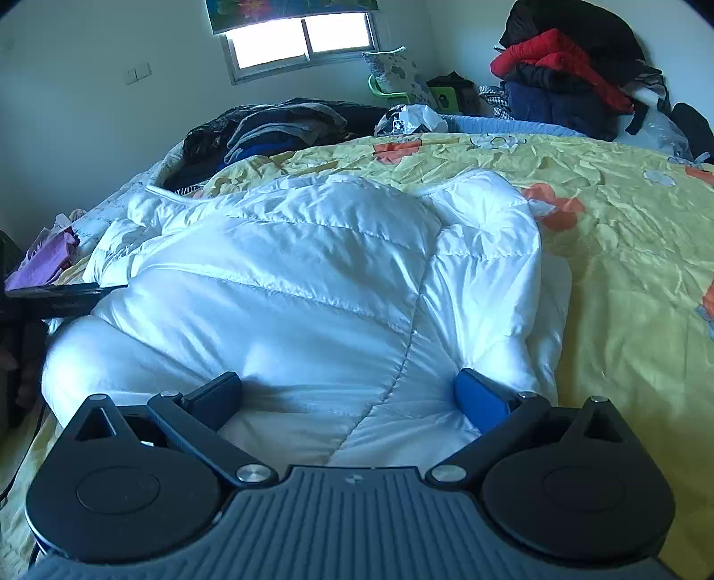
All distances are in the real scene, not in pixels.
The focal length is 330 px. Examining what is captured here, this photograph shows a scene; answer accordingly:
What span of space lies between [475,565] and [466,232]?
192mm

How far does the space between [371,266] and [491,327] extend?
7.0cm

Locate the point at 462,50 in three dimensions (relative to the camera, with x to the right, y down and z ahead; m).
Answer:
(0.839, -1.900, 1.911)

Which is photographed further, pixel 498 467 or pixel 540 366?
pixel 540 366

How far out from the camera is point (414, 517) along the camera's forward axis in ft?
0.15

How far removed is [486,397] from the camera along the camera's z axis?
0.10 m

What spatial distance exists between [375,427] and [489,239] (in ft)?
0.42

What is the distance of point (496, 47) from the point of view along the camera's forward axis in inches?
53.28

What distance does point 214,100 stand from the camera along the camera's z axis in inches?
65.35

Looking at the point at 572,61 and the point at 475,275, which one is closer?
the point at 475,275

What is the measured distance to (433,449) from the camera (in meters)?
0.11

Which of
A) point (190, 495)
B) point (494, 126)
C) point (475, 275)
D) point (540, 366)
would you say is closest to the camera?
point (190, 495)

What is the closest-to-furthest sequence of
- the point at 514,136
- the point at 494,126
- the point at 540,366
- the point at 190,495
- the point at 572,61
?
1. the point at 190,495
2. the point at 540,366
3. the point at 514,136
4. the point at 494,126
5. the point at 572,61

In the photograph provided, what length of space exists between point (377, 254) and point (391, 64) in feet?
7.05

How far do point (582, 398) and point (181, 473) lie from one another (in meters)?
0.16

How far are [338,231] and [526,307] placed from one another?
10.9 cm

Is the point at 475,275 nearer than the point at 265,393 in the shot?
No

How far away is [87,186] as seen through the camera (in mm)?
1462

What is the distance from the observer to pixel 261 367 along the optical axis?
14.4cm

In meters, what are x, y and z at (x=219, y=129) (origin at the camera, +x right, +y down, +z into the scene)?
(-0.410, -0.524, 0.868)

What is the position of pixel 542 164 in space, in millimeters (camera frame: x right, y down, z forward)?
(257, -182, 371)

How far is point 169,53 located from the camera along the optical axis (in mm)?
1360

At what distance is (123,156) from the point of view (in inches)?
59.90
